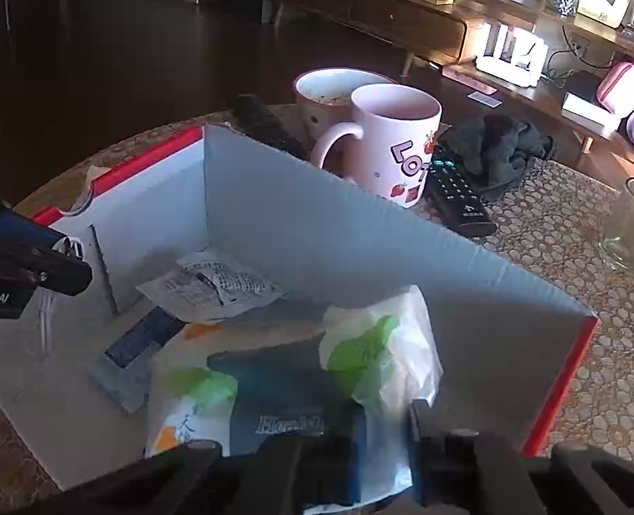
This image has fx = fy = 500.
(1) For this image, determine the depth of the spot at pixel (53, 26).
Solution: 273.0 centimeters
(2) What distance separates the spot at pixel (259, 504) from the camera?
Solution: 6.7 centimeters
(3) The spot at pixel (125, 80) and the spot at pixel (5, 337): which is further from the camera?
Solution: The spot at pixel (125, 80)
(4) I'm trying to tell which is farther from the camera, the spot at pixel (287, 500) or the spot at pixel (616, 335).
Solution: The spot at pixel (616, 335)
(5) If you stretched a string from the spot at pixel (259, 504) straight to the spot at pixel (287, 500), how long would it be?
Solution: 0.5 centimeters
(6) How far is the spot at pixel (475, 2) from where the picture was taken?
Solution: 169.1 centimeters
